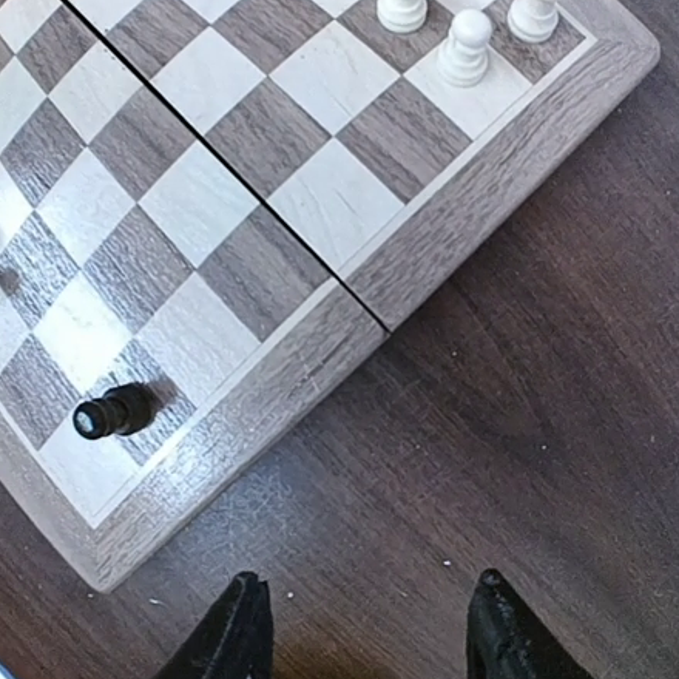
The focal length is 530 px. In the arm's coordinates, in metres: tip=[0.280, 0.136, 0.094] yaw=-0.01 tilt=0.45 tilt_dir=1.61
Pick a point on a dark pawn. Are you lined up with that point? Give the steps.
Dark pawn: at (124, 411)
Going straight down, the gripper lands at: (373, 481)
Gap right in the image: about -0.072 m
Gap up in the image: about 0.030 m
Image right, in the arm's axes = (cos(yaw), sin(yaw)) = (cos(-0.01), sin(-0.01)) = (1.000, -0.010)
Image up, in the arm's axes = (-sin(yaw), cos(yaw)) = (0.010, 1.000)
Move = gap right * image right + gap up * image up = -0.072 * (1.000, -0.010) + 0.030 * (0.010, 1.000) = (-0.072, 0.031) m
Goal = tip + move = (0.280, 0.136) + (-0.072, 0.031) = (0.208, 0.167) m
Distance to move = sqrt((-0.072)^2 + 0.031^2) = 0.078 m
Lined up (within 0.02 m)? 0.078 >= 0.02, so no
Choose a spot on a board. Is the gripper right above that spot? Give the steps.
Board: at (202, 181)
Going straight down, the gripper lands at: (373, 481)
Gap right in the image: about -0.051 m
Gap up in the image: about 0.099 m
Image right, in the arm's axes = (cos(yaw), sin(yaw)) = (cos(-0.01), sin(-0.01)) = (1.000, -0.010)
Image up, in the arm's axes = (-sin(yaw), cos(yaw)) = (0.010, 1.000)
Move = gap right * image right + gap up * image up = -0.051 * (1.000, -0.010) + 0.099 * (0.010, 1.000) = (-0.050, 0.100) m
Goal = tip + move = (0.280, 0.136) + (-0.050, 0.100) = (0.230, 0.236) m
Distance to move = sqrt((-0.050)^2 + 0.100^2) = 0.112 m
Lined up (within 0.02 m)? 0.112 >= 0.02, so no
